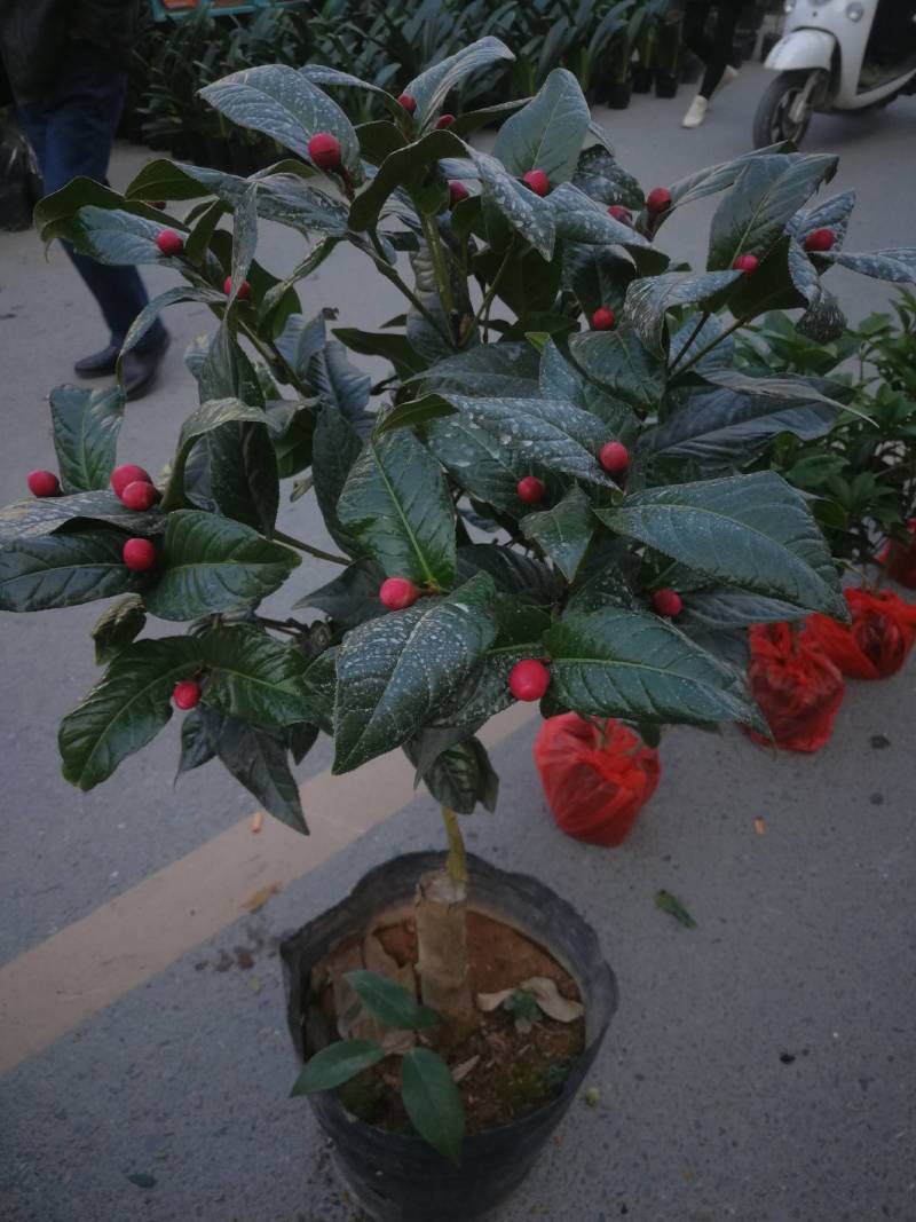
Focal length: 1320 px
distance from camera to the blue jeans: 2.76 m
